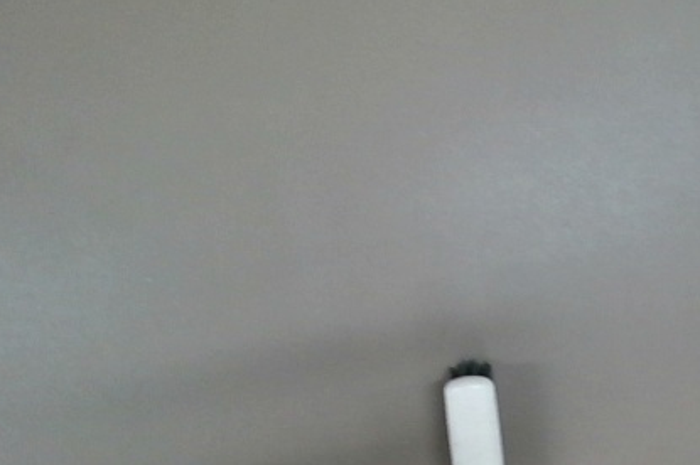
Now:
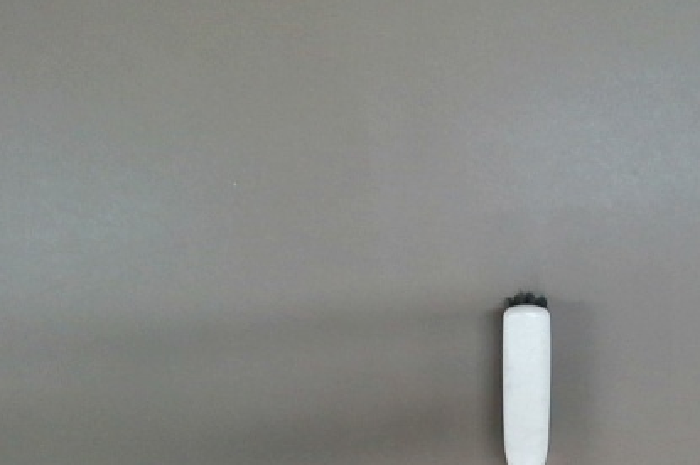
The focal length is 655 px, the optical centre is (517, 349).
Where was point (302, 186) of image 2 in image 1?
[218, 273]
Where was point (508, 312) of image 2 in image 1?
[449, 387]
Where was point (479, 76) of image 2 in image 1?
[394, 142]
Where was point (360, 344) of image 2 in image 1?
[297, 433]
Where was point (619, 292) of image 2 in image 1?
[566, 349]
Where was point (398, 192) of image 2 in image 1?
[322, 270]
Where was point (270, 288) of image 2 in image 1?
[195, 384]
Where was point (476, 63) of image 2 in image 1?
[389, 128]
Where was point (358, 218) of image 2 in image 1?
[281, 300]
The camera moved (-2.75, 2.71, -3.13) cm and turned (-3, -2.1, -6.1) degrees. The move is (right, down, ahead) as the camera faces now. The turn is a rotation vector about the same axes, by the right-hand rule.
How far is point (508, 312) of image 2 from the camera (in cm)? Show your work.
In image 1: (449, 387)
Lens distortion: small
Without the rotation = (449, 387) rotated by (3, 2.1, 6.1) degrees = (471, 347)
Disparity in x = 471 − 508 = -37 px
Pixels from centre = 471 − 517 = -46 px
Depth = (focal length × move right − pixels from centre × move ahead) / disparity = (655 × (-2.75) − (-46) × (-3.13)) / (-37) = (-1801.25 − 143.98) / (-37) = -1945.23 / (-37) = 52.6 cm
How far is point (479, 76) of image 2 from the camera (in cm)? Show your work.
In image 1: (394, 142)
Lens distortion: small
Without the rotation = (394, 142) rotated by (3, 2.1, 6.1) degrees = (441, 94)
Disparity in x = 441 − 479 = -38 px
Pixels from centre = 441 − 517 = -76 px
Depth = (focal length × move right − pixels from centre × move ahead) / disparity = (655 × (-2.75) − (-76) × (-3.13)) / (-38) = (-1801.25 − 237.88) / (-38) = -2039.13 / (-38) = 53.7 cm
